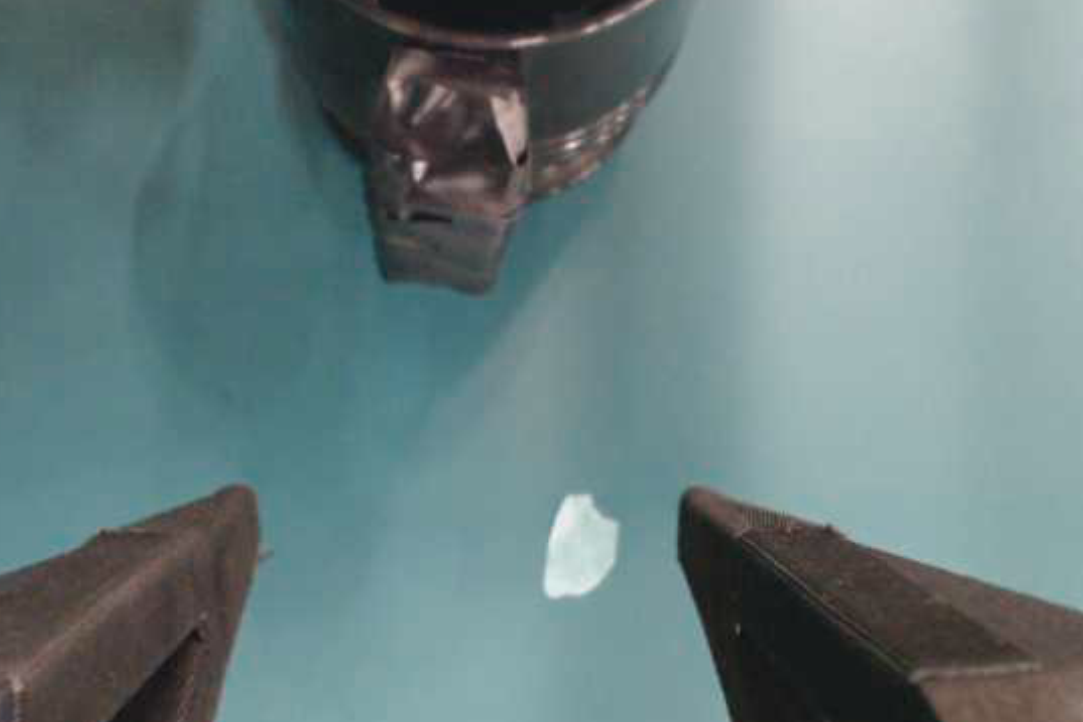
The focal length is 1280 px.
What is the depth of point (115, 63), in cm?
24.3
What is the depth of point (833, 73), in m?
0.25
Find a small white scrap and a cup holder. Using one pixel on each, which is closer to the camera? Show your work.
Small white scrap: pixel (577, 545), depth ≈ 22.9 cm
Cup holder: pixel (478, 61), depth ≈ 17.0 cm
Compare the depths: 17.0 < 22.9
Closer to the camera: cup holder
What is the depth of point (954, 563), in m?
0.23
